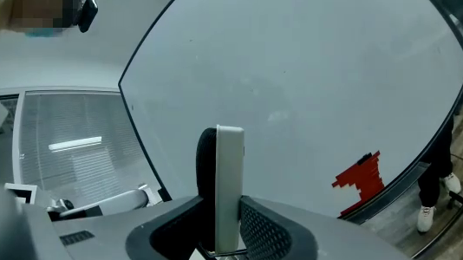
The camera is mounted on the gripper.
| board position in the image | [309, 56] |
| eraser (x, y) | [229, 169] |
